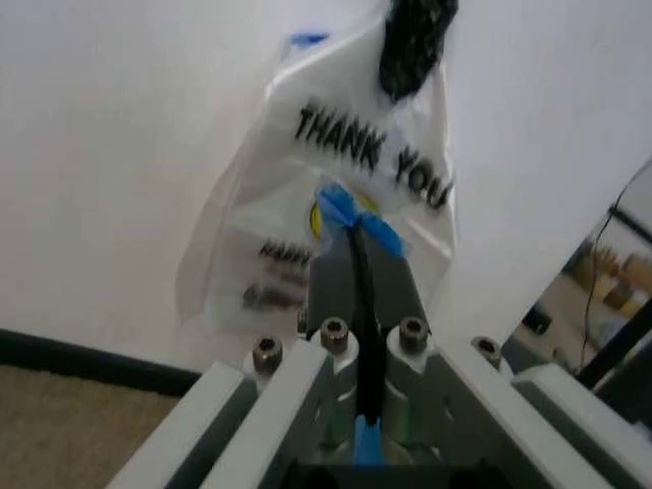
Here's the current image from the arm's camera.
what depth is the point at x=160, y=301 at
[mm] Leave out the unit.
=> 514
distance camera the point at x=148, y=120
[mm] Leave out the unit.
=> 397
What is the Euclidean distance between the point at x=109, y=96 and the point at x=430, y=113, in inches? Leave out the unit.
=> 15.4
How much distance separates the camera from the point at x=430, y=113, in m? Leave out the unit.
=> 0.431
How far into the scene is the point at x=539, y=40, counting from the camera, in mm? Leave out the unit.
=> 448
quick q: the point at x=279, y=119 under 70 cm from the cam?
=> yes
